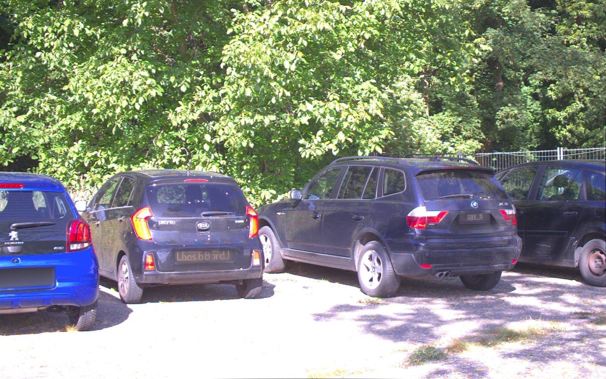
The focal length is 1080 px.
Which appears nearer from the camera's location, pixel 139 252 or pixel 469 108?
pixel 139 252

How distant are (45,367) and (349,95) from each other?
12822 millimetres

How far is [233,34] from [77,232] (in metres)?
11.7

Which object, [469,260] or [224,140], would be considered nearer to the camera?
[469,260]

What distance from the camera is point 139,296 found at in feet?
38.5

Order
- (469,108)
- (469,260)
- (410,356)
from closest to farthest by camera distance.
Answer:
(410,356), (469,260), (469,108)

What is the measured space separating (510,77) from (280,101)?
22.4m

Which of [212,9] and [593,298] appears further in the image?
[212,9]

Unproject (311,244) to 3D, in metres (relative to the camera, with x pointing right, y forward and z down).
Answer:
(0.15, 14.74, 0.80)

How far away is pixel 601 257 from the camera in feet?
46.7

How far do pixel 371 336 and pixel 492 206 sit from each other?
10.4ft

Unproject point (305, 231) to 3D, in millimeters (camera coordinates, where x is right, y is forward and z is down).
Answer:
(55, 14403, 600)

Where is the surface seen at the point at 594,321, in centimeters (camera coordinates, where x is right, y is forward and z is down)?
(306, 1130, 141)

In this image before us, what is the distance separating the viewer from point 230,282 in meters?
12.3

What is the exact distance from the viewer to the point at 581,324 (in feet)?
36.4

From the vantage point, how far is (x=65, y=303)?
377 inches

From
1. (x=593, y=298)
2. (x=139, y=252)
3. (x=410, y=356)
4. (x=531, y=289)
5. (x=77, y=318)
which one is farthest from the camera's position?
(x=531, y=289)

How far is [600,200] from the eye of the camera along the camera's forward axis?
46.5ft

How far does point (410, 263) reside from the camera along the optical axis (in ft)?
40.8

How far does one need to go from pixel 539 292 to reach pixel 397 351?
491 cm

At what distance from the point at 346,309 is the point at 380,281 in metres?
1.27

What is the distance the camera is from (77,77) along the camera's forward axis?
75.8ft

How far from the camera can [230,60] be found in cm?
2015
